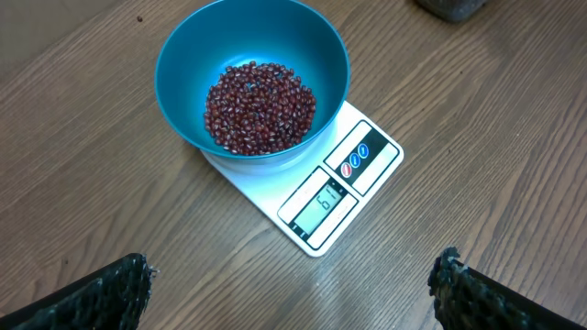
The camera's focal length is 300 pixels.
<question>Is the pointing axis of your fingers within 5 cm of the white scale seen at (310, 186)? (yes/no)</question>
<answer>No</answer>
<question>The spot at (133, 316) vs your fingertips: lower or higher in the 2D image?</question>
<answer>Lower</answer>
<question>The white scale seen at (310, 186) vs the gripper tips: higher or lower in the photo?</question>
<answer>Higher</answer>
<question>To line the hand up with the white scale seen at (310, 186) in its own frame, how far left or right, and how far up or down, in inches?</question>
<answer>Right 0.6 in, down 3.2 in</answer>
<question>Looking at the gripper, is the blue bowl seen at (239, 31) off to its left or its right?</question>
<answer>Left</answer>
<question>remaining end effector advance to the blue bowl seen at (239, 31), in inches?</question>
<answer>10.5 in</answer>
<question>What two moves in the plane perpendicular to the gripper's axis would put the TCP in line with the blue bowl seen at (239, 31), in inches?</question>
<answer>Left 2.3 in, up 2.4 in</answer>
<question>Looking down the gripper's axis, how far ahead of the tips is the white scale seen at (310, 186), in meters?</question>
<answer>0.193 m</answer>
